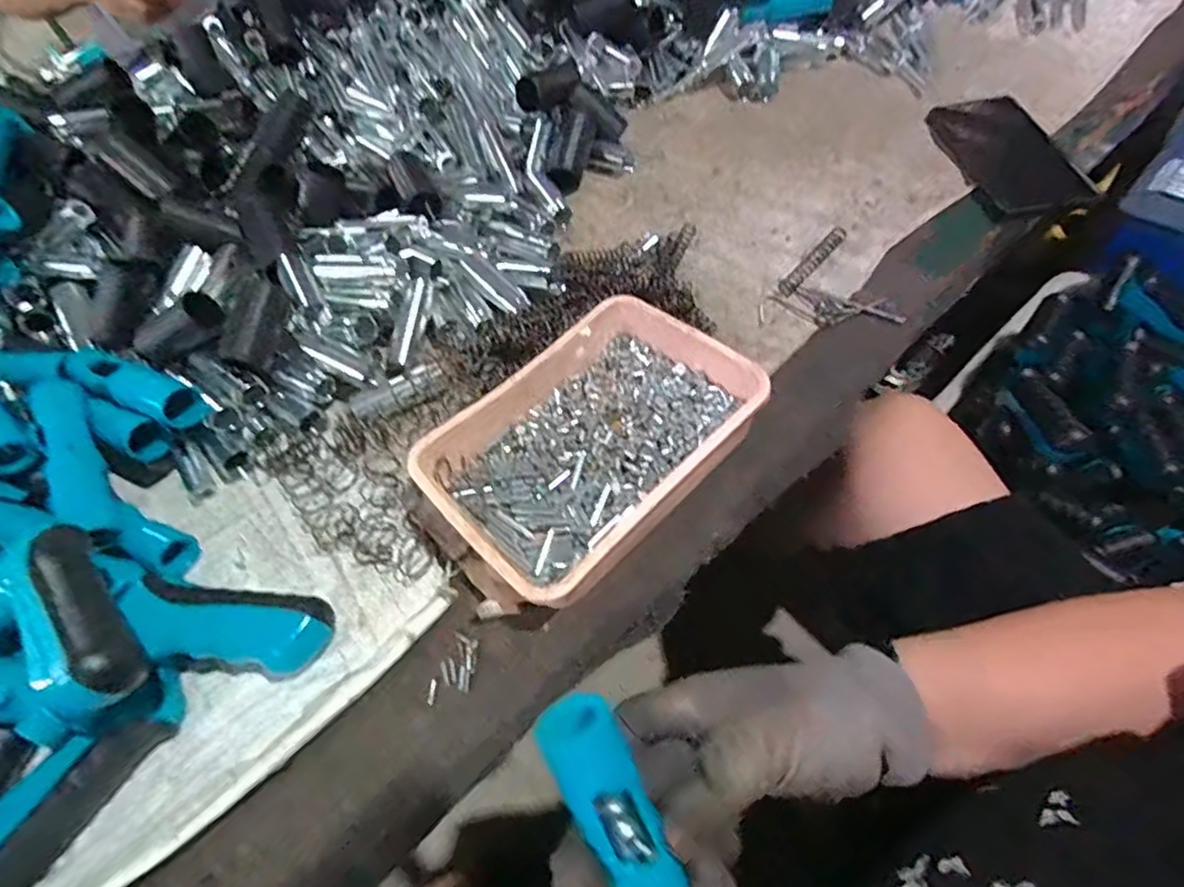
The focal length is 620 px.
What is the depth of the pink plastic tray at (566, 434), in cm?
39.4
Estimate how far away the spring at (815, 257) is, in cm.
48.5
